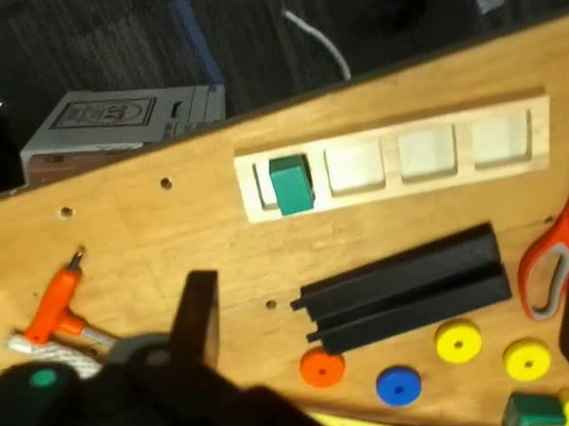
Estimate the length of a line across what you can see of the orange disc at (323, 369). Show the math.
Physical span ≈ 3.7 cm
Endpoints: (301, 361), (341, 376)
Span in the image = sqrt((341 - 301)^2 + (376 - 361)^2) = 43 px
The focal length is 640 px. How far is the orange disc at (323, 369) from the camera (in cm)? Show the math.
Distance from the camera = focal length * physical span / span in the image = 640 * 3.7 / 43 = 55.1 cm
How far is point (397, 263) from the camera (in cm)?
49.3
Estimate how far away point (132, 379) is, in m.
0.110
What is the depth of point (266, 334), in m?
0.534
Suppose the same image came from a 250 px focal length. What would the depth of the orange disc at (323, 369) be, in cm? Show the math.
Distance from the camera = focal length * physical span / span in the image = 250 * 3.7 / 43 = 21.5 cm
